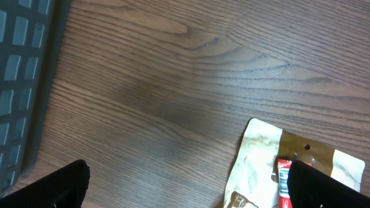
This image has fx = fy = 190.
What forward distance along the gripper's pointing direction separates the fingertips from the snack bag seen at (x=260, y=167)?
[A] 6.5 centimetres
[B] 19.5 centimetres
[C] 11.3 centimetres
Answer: C
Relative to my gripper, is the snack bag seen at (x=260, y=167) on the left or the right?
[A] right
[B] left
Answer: A
